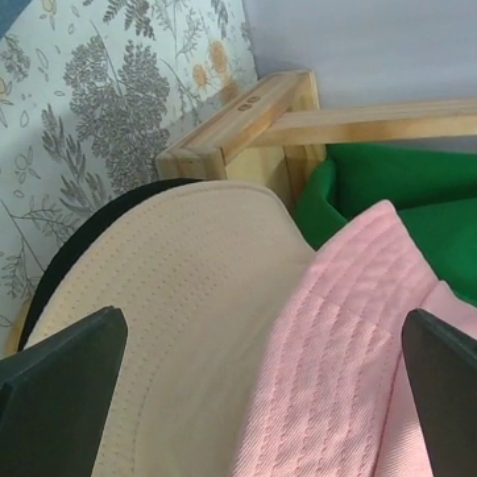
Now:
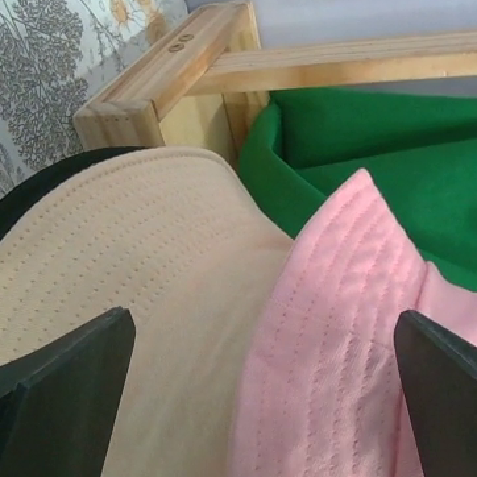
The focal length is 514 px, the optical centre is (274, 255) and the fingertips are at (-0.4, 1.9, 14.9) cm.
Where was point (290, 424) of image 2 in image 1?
[302, 375]
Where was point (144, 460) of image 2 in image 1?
[187, 411]
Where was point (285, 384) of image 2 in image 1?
[301, 348]
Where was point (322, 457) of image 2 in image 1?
[325, 401]
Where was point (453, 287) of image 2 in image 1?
[462, 302]
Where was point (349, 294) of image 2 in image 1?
[362, 289]
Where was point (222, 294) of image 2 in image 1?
[263, 292]
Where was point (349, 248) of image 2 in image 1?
[367, 257]
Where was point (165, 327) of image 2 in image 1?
[215, 314]
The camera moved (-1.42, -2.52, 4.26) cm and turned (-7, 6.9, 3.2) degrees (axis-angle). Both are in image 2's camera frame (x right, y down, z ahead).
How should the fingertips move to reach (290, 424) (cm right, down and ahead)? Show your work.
In image 1: (302, 375)
Lens distortion: small
Corrected for the turn = (302, 375) rotated by (7, -6.9, -3.2) degrees = (245, 310)
Disparity in y = 310 - 424 = -114 px
Pixels from centre = 310 - 255 = 55 px
Depth = (focal length · move down - pixels from centre · move ahead) / disparity = (514 · (-2.52) - 55 · 4.26) / (-114) = (-1295.28 - 234.3) / (-114) = -1529.58 / (-114) = 13.4 cm
Right of the camera = (x - centre x) · depth / focal length = (290 - 274) · 13.4 / 514 = 0.4 cm
Down from the camera = (y - centre y) · depth / focal length = (424 - 255) · 13.4 / 514 = 4.4 cm
Offset = (right, down, depth) - fingertips = (0.4, 4.4, 13.4) - (-0.4, 1.9, 14.9) = (0.8, 2.5, -1.5) cm
Between the fingers? maybe
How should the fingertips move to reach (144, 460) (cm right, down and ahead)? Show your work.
In image 1: (187, 411)
Lens distortion: small
Corrected for the turn = (187, 411) rotated by (7, -6.9, -3.2) degrees = (132, 354)
Disparity in y = 354 - 460 = -106 px
Pixels from centre = 354 - 255 = 99 px
Depth = (focal length · move down - pixels from centre · move ahead) / disparity = (514 · (-2.52) - 99 · 4.26) / (-106) = (-1295.28 - 421.74) / (-106) = -1717.02 / (-106) = 16.2 cm
Right of the camera = (x - centre x) · depth / focal length = (144 - 274) · 16.2 / 514 = -4.1 cm
Down from the camera = (y - centre y) · depth / focal length = (460 - 255) · 16.2 / 514 = 6.5 cm
Offset = (right, down, depth) - fingertips = (-4.1, 6.5, 16.2) - (-0.4, 1.9, 14.9) = (-3.7, 4.6, 1.3) cm
Between the fingers? no
